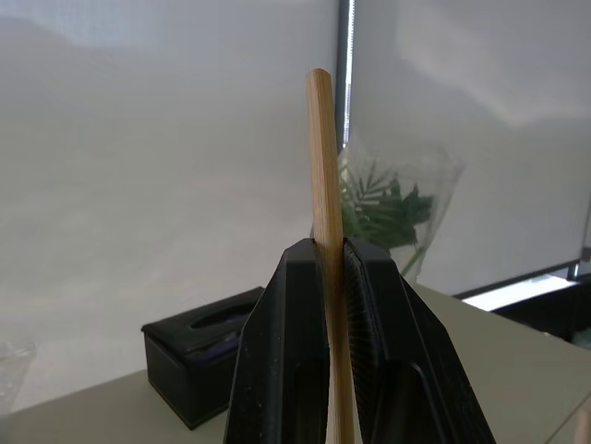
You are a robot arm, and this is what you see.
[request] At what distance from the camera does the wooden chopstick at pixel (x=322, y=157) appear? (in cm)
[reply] 10.4
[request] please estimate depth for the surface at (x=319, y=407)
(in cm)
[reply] 6.2
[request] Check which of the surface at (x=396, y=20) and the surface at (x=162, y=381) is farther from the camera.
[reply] surface at (x=396, y=20)
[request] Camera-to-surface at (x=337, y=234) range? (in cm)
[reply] 9.8
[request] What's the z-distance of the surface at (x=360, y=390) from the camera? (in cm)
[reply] 7.2
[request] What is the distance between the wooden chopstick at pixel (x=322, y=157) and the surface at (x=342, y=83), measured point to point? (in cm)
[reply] 75.5
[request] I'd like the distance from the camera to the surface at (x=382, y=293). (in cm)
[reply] 7.0
